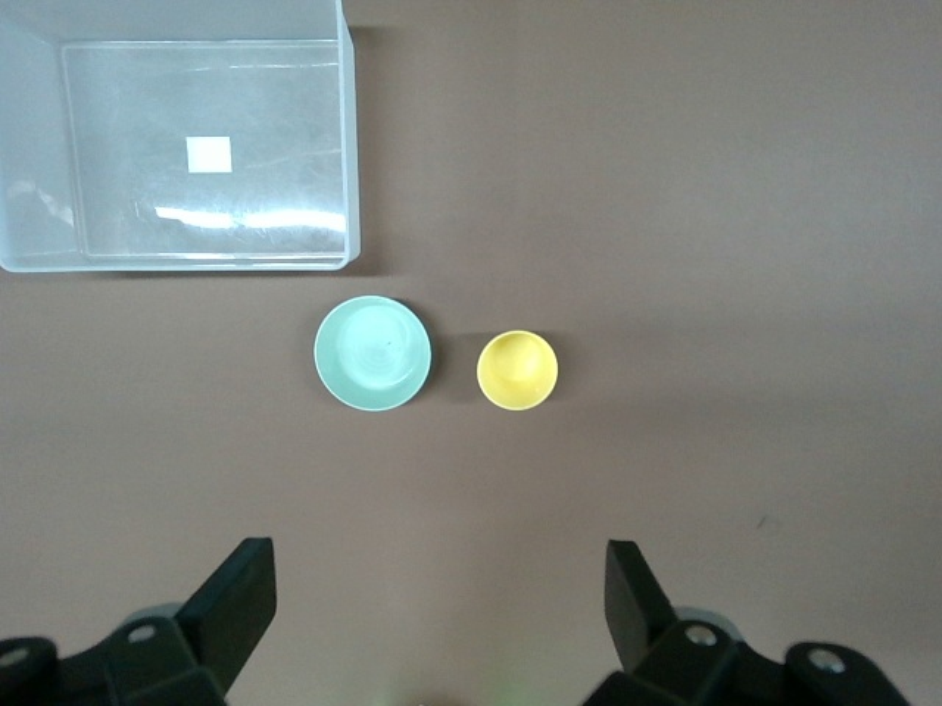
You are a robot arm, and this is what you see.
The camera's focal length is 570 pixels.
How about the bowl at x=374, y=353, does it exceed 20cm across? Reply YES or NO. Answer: NO.
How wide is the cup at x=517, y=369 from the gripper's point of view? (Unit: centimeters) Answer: Maybe 8.3cm.
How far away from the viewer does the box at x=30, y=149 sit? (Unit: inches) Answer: I'd say 21.7in.
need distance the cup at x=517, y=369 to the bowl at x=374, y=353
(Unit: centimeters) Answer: Just about 15.7cm.
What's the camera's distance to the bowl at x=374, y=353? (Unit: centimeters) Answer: Roughly 62.6cm from the viewpoint.
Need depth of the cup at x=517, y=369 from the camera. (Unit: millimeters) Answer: Estimated at 613mm.
